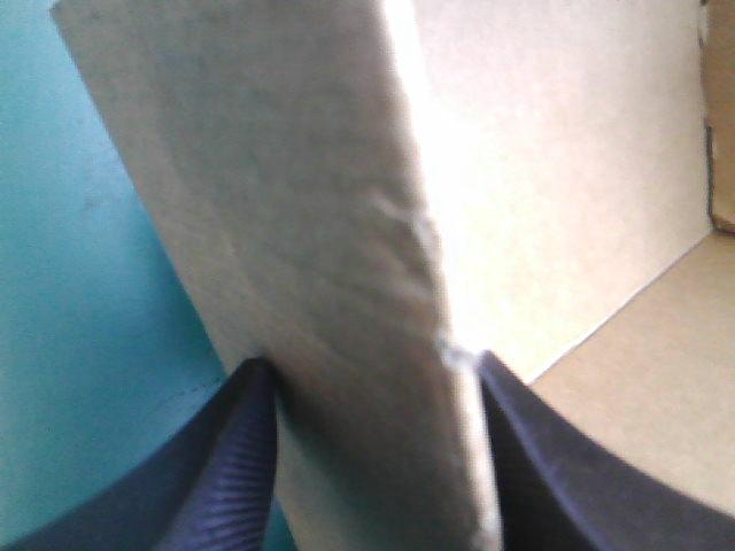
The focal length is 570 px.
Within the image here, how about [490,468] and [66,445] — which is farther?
[66,445]

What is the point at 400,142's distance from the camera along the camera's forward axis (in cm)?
6.6

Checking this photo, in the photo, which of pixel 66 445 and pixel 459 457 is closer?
pixel 459 457

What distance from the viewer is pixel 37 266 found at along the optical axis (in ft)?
0.743

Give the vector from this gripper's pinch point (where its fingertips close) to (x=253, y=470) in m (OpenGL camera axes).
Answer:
(-0.020, -0.006, 0.024)

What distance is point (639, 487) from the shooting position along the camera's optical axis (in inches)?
2.73

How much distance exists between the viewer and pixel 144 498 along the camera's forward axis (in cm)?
7.0

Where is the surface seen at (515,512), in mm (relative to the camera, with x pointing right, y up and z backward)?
(23, -40, -86)

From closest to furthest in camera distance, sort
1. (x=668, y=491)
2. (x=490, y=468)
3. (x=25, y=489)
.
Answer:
(x=668, y=491) → (x=490, y=468) → (x=25, y=489)

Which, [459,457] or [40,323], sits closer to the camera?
[459,457]

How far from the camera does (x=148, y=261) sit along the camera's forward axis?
241 mm

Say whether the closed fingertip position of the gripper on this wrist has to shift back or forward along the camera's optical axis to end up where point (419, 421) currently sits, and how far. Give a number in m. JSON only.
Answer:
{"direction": "back", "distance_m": 0.034}

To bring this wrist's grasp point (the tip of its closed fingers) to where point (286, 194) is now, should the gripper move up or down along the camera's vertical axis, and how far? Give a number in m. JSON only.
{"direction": "up", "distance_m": 0.039}

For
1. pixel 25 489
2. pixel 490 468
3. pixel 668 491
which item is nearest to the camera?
pixel 668 491

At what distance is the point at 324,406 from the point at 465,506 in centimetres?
3.2

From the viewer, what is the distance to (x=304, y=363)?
10.5 cm

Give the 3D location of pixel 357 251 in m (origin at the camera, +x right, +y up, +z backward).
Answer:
(-0.001, -0.001, -0.078)

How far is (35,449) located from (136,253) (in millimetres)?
84

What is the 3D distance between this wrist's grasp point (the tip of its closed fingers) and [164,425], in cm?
15.3

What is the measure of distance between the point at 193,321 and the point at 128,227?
0.158ft

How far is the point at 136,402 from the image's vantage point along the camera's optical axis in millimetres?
236

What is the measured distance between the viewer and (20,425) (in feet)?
0.727

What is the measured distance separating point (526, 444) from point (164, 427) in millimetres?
197

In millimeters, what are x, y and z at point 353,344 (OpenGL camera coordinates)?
(-2, -15, -89)

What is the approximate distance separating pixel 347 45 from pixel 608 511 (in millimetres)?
60

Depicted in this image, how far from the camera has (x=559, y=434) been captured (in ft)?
0.274

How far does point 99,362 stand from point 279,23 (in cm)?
20.4
